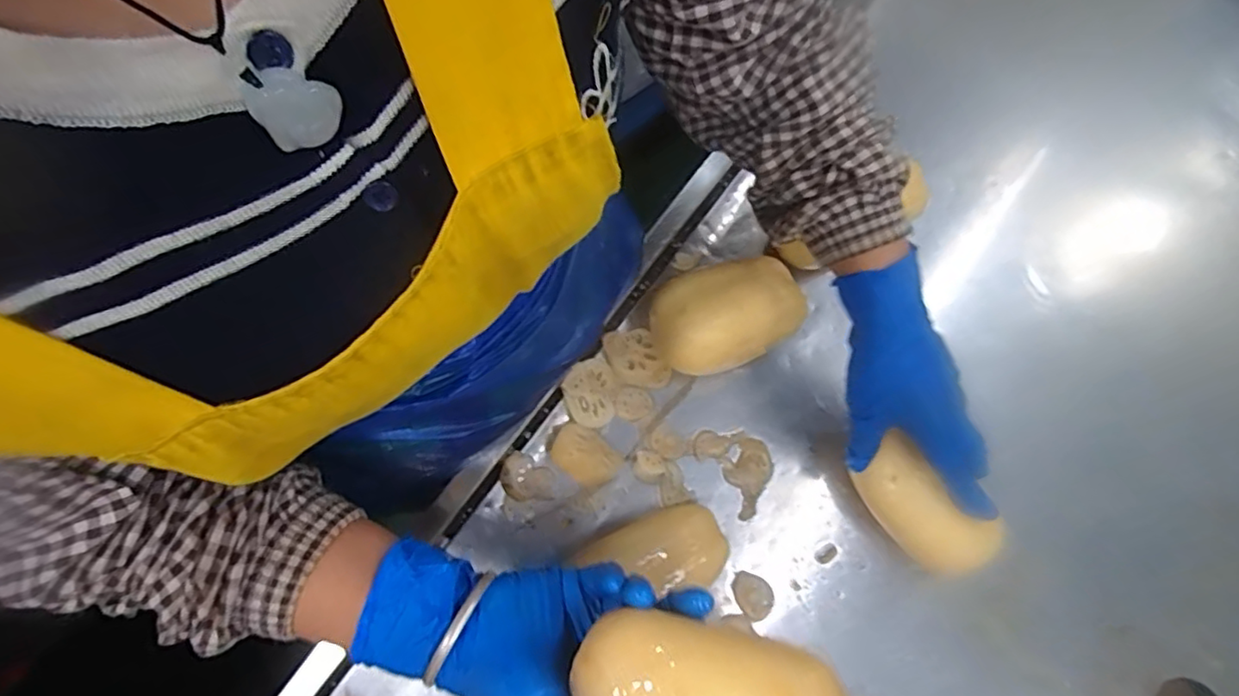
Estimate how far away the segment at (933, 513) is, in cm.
45.0
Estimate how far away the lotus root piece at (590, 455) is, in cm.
48.2
